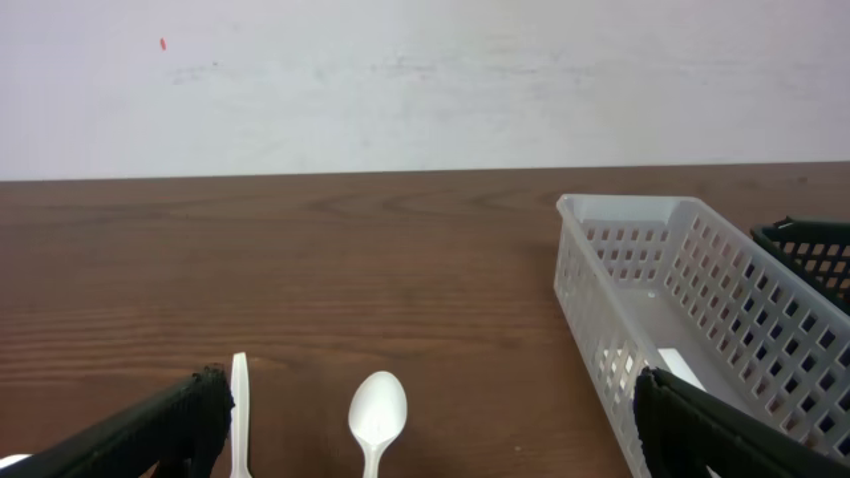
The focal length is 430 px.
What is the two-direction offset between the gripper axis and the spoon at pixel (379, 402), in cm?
3.2 cm left, then 14.9 cm down.
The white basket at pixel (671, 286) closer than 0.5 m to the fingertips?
Yep.
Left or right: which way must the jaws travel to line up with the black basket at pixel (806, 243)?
Right.
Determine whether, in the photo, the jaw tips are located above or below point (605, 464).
Above.
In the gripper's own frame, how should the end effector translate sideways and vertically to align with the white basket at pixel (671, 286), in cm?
21.4 cm right, then 13.1 cm down.
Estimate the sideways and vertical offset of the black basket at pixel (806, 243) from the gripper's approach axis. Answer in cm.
31.6 cm right, then 8.8 cm down.
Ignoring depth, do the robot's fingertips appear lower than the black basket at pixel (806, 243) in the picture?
Yep.
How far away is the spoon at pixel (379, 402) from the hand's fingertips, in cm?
20.5 cm.
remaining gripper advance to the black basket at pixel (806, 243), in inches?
9.8 in.
